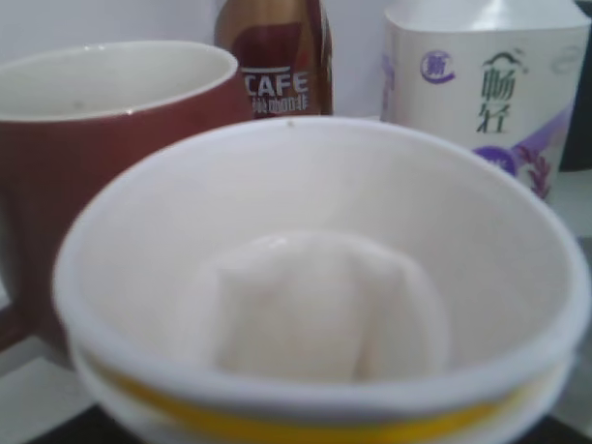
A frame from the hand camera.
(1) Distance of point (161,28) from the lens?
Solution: 28.6 centimetres
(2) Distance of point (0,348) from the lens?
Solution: 14.6 centimetres
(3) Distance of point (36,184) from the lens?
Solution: 11.5 centimetres
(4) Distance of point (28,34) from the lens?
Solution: 27.1 centimetres
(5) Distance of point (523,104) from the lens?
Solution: 13.9 centimetres
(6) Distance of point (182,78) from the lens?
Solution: 16.4 centimetres
